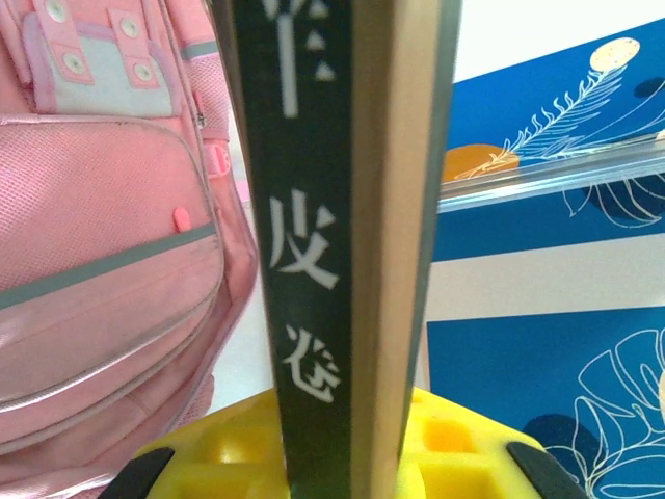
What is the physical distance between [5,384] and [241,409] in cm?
18.9

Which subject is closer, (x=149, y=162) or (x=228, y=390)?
(x=149, y=162)

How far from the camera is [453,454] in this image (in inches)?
2.44

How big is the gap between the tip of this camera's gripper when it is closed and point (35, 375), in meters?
0.195

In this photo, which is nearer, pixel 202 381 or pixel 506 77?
pixel 202 381

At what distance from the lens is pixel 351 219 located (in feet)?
0.141

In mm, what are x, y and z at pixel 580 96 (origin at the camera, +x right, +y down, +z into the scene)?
(334, -206, 546)

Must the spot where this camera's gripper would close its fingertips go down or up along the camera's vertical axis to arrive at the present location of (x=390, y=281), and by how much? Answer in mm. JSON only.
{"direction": "up", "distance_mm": 31}

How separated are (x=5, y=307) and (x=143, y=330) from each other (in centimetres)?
7.7

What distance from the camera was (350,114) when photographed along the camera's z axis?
0.039 meters

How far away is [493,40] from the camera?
465 millimetres

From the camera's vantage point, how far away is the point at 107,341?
0.796 feet

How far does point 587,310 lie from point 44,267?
695 mm

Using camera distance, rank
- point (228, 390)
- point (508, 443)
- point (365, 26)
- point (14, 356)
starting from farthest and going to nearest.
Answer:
point (228, 390) → point (14, 356) → point (508, 443) → point (365, 26)

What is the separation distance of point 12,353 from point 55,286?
1.54 inches

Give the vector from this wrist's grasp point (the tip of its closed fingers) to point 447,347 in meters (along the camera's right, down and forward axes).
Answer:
(0.196, 0.136, 0.611)

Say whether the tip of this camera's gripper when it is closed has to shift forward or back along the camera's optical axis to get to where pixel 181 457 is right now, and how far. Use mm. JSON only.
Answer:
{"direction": "back", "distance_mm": 32}

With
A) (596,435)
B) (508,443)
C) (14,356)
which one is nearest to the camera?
(508,443)

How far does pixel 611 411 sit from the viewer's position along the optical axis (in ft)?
1.899

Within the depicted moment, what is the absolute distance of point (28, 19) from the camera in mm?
239

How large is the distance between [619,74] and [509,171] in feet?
0.752

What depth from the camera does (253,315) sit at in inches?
19.49

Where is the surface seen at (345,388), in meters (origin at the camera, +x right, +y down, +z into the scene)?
(0.002, 0.017, 0.050)

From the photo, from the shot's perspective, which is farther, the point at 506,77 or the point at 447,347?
the point at 447,347

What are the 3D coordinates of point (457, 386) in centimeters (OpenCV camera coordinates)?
(20.7, 22.8, 67.7)

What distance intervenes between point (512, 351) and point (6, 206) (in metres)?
0.670

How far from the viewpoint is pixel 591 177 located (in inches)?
26.42
